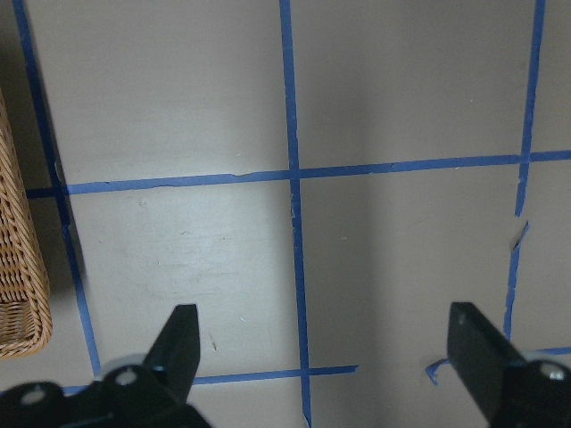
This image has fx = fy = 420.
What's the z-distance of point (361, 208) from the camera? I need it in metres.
Approx. 0.432 meters.
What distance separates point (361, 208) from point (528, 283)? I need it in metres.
Approx. 0.210 meters.
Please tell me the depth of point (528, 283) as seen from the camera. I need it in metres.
Approx. 0.462 meters.
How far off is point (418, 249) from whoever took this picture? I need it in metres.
Approx. 0.447 meters.
